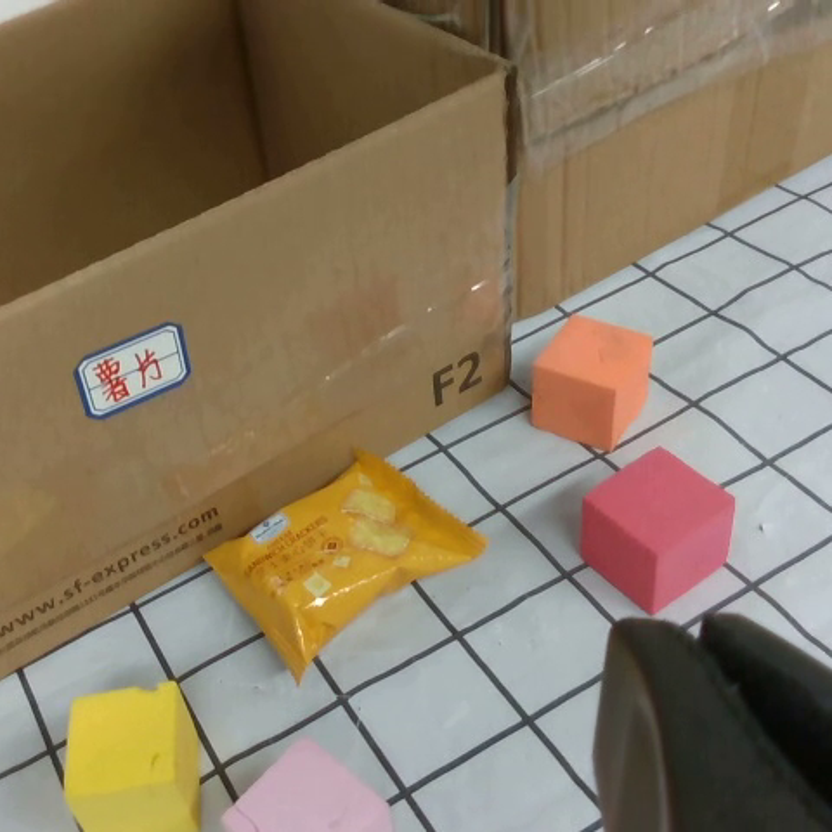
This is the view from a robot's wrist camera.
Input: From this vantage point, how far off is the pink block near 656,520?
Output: 13.7 inches.
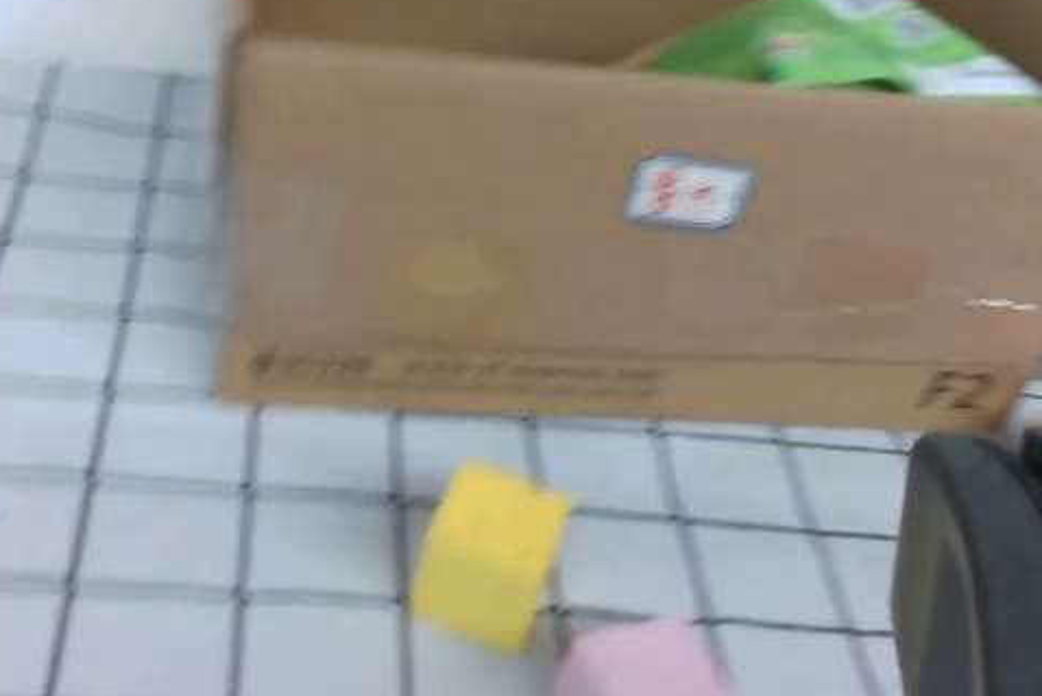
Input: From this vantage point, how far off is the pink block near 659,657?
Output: 13.8 inches.
